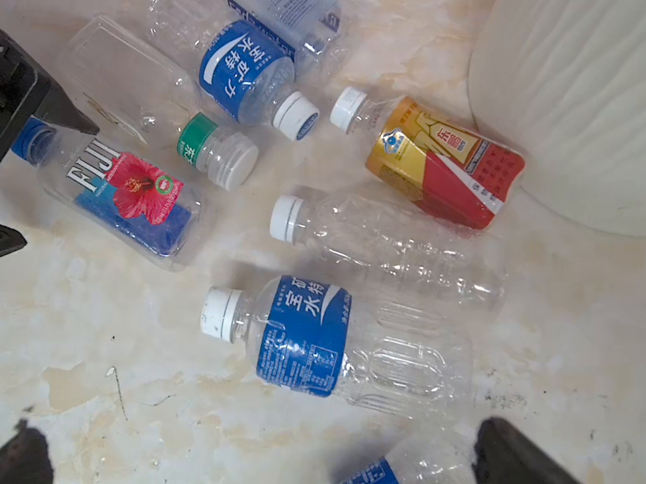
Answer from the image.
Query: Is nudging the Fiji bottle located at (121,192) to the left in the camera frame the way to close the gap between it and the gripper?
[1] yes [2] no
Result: [2] no
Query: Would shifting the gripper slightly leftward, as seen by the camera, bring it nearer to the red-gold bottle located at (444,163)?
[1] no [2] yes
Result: [1] no
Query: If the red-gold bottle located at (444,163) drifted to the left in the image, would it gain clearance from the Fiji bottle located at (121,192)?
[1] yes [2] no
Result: [2] no
